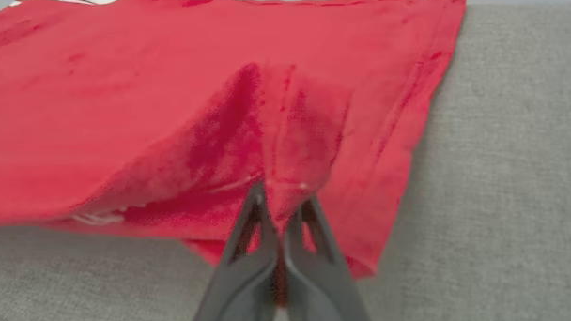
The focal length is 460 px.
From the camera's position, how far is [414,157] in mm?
210

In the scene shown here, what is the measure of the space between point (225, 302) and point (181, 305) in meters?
0.116

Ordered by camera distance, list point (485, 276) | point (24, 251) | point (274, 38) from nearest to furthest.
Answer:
point (485, 276) < point (24, 251) < point (274, 38)

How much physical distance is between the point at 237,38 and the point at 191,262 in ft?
0.538

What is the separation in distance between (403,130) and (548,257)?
0.081 m

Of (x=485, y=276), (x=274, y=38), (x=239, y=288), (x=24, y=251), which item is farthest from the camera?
(x=274, y=38)

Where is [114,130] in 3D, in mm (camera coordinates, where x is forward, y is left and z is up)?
(227, 85, 15)

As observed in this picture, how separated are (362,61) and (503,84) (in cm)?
7.5

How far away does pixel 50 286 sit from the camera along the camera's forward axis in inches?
7.63

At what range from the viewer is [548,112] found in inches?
8.52

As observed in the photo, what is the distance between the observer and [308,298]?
0.073 m

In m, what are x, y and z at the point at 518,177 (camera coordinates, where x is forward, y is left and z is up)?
(0.194, -0.098, -0.007)

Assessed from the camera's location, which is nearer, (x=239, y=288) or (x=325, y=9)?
(x=239, y=288)

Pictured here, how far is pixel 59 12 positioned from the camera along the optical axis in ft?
1.272

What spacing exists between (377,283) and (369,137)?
7.0cm

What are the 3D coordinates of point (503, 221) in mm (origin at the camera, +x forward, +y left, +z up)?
(181, -86, -24)

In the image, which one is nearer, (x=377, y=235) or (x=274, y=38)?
(x=377, y=235)

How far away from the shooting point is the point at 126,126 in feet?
0.747

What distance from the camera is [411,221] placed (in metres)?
0.187

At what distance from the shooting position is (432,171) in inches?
7.98

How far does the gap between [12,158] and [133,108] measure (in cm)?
6.3

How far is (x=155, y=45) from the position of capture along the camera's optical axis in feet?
1.015

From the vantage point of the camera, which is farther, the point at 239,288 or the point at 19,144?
the point at 19,144
